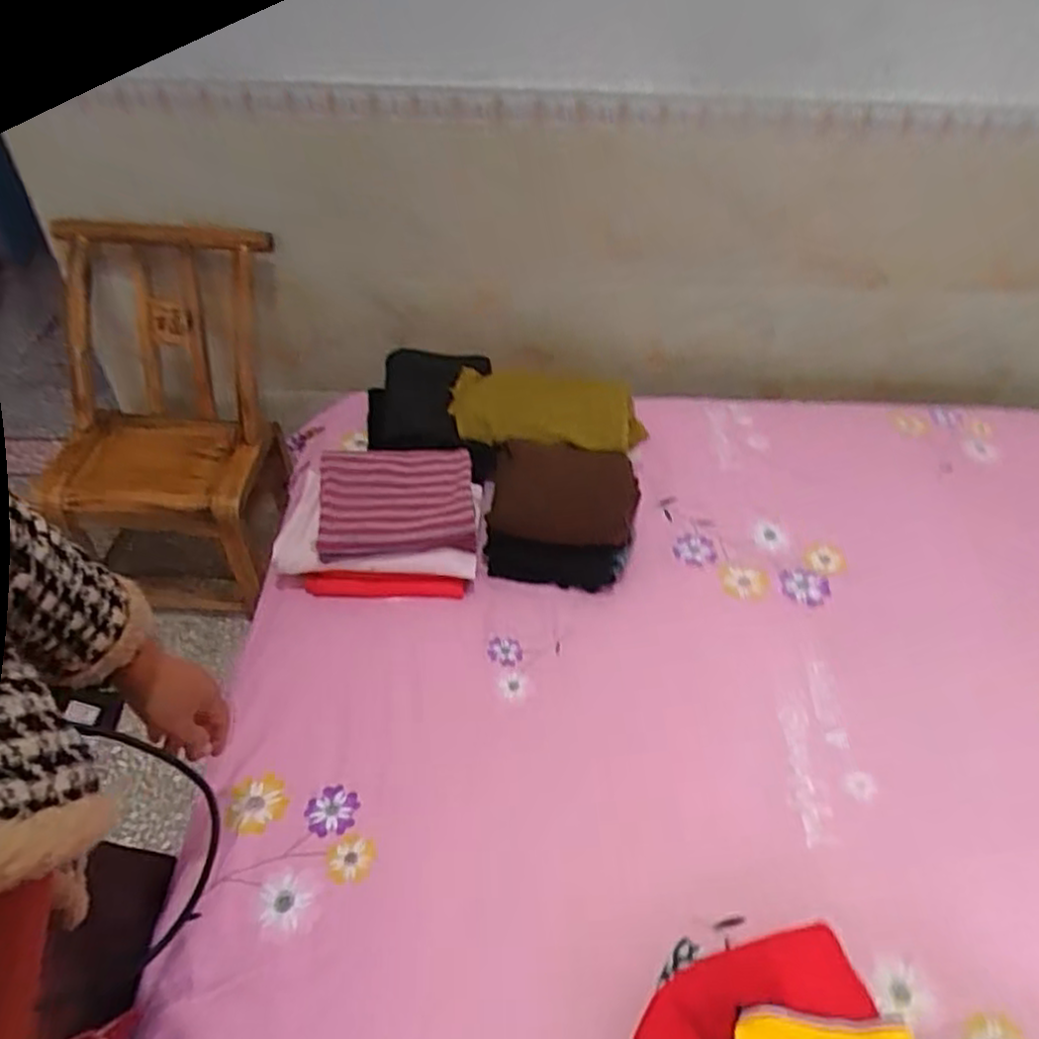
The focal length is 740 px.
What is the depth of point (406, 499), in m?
1.005
